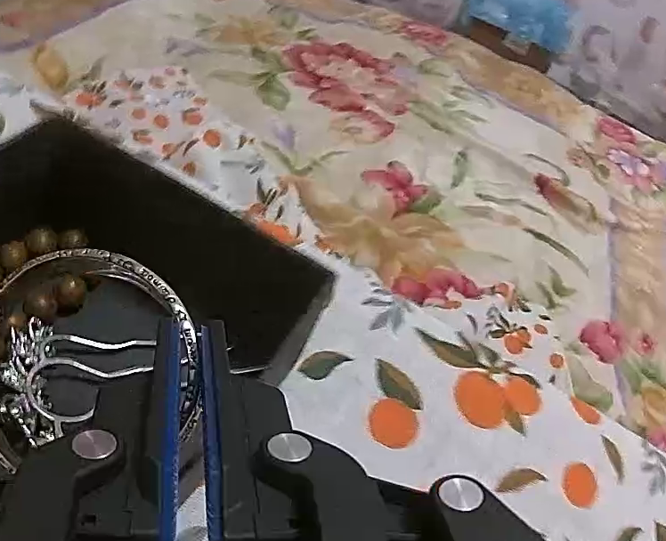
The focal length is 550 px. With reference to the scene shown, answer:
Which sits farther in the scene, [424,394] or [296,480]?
[424,394]

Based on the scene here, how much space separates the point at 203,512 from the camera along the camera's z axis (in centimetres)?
16.7

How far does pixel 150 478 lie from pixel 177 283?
5.27 inches

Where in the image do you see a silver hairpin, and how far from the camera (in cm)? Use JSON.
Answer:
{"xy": [44, 356], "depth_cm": 17.4}

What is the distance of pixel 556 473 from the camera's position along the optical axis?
8.34 inches

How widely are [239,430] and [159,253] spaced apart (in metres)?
0.125

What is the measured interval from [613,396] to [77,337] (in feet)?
2.144

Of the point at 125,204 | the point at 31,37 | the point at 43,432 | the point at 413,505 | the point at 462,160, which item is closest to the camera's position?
the point at 413,505

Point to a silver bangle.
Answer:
[96,266]

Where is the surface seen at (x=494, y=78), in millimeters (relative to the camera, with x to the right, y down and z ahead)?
(371, -398, 1117)

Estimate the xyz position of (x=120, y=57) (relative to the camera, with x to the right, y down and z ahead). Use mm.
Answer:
(-336, -346, 793)

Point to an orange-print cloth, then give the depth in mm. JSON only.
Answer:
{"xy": [506, 404], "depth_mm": 227}

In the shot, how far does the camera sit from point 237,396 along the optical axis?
95 millimetres

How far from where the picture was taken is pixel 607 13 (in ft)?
5.136

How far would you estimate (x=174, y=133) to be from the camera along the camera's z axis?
67.6 centimetres

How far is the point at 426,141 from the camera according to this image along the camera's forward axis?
2.902 ft

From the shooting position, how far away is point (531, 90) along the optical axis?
1122mm

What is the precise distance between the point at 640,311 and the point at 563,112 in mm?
527

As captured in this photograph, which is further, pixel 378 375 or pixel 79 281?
pixel 378 375

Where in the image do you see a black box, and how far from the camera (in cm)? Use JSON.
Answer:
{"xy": [283, 306], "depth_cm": 18.4}

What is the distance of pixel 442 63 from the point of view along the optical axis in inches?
43.66
